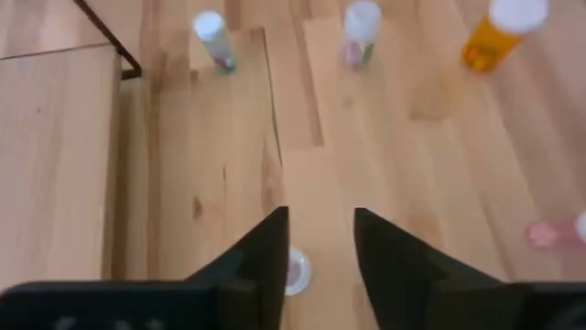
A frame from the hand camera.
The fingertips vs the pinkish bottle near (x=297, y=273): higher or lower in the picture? Higher.
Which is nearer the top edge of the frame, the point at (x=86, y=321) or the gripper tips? The gripper tips.
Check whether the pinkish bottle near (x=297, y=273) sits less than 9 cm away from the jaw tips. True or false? False.
